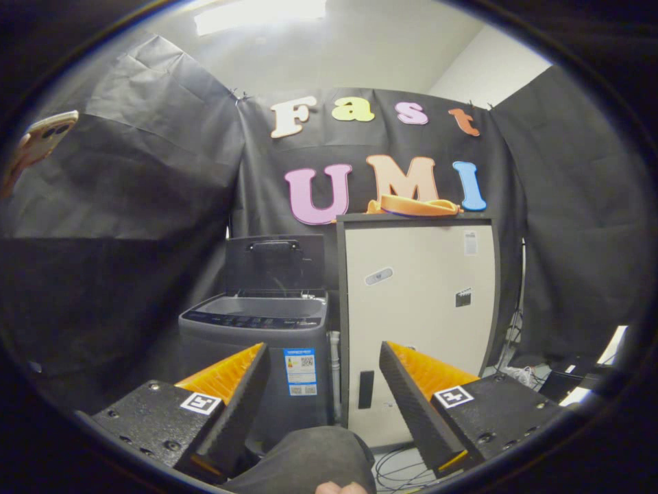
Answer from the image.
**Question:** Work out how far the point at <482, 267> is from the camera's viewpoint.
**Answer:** Somewhere near 0.405 m.

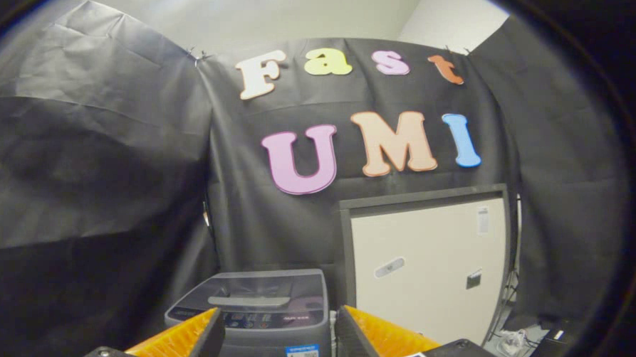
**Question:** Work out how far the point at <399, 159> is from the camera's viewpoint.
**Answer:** Somewhere near 0.683 m.

